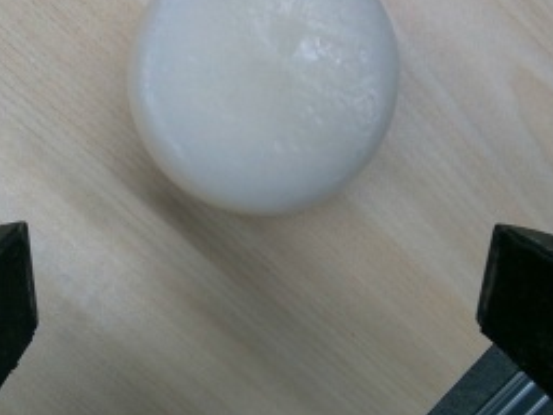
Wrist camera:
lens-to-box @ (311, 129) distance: Not in this picture.
